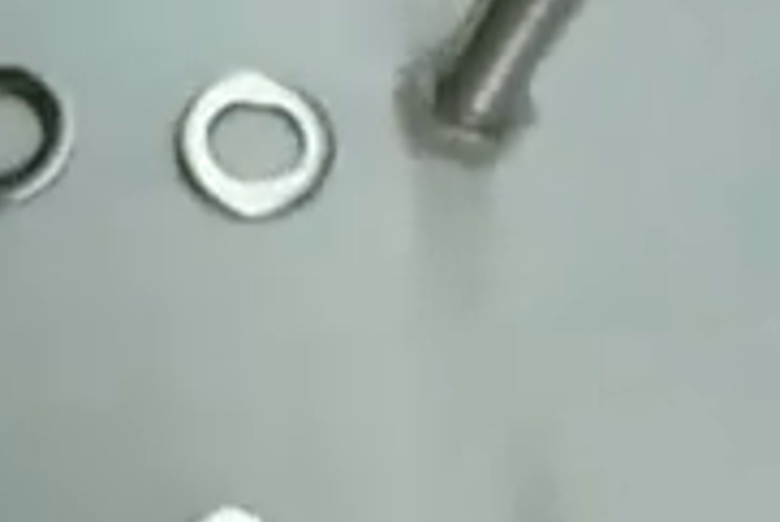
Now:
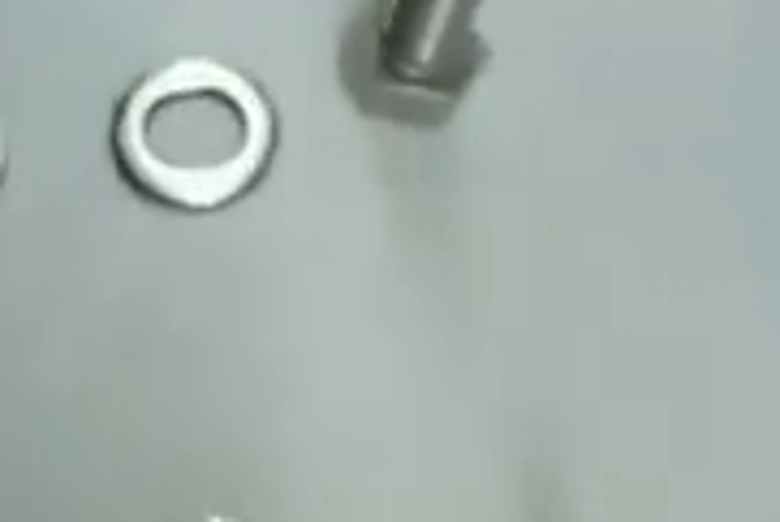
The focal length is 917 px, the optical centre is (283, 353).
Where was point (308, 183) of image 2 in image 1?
[354, 207]
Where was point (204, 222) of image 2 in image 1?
[253, 230]
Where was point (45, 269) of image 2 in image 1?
[99, 255]
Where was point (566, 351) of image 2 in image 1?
[573, 398]
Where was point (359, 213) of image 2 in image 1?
[400, 243]
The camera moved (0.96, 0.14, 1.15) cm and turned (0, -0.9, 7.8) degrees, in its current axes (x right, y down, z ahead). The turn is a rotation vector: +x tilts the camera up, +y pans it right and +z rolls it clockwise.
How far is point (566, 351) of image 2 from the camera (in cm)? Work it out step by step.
Match in image 1: (573, 398)
Lens distortion: too large to triangulate
Estimated depth: about 18.3 cm
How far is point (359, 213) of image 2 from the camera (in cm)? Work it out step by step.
Match in image 1: (400, 243)
Lens distortion: small
With the camera's turn undone = (400, 243) rotated by (0, 0.9, -7.8) degrees = (399, 227)
Disparity in x = 399 - 359 = 40 px
Pixels from centre = 399 - 283 = 116 px
Depth = (focal length * move right - pixels from centre * move ahead) / disparity = (917 * 0.96 - 116 * 1.15) / 40 = (880.32 - 133.4) / 40 = 746.92 / 40 = 18.7 cm
